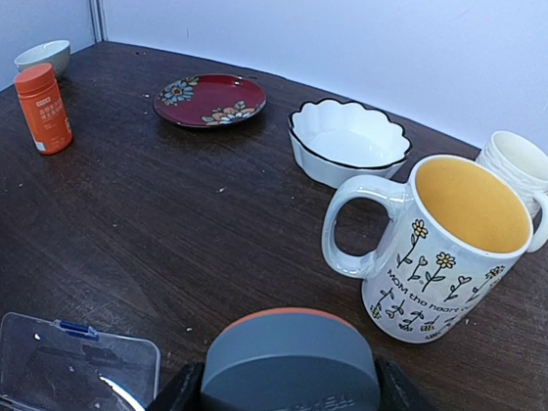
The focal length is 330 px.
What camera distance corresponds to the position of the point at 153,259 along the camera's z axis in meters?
0.270

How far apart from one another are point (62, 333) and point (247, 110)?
0.348m

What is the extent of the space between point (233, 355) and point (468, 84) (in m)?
0.513

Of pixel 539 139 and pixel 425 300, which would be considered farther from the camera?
pixel 539 139

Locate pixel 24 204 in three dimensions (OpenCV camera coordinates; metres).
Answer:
(-0.278, -0.001, 0.299)

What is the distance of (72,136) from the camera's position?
39.2cm

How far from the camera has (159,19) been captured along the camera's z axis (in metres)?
0.616

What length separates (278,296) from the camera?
25.6 centimetres

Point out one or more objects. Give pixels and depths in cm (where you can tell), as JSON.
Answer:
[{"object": "white scalloped bowl", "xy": [348, 141], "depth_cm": 39.6}, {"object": "orange bottle", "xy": [43, 109], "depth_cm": 31.8}, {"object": "grey bottle cap", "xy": [290, 371], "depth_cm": 7.2}, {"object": "flowered mug", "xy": [446, 249], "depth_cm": 15.5}, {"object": "red plate", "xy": [209, 99], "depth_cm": 45.8}, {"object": "small bowl", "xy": [43, 56]}]

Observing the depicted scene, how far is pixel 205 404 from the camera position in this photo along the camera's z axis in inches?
3.03

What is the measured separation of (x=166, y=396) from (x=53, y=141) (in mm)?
398

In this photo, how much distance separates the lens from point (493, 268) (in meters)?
0.150

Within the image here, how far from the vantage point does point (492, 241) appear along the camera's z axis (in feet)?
0.651

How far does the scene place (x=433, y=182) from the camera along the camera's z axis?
20.6 cm

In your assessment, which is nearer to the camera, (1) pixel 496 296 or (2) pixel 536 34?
(1) pixel 496 296

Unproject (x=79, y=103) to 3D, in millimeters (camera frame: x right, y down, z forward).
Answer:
(-315, -163, 456)

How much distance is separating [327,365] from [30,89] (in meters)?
0.404
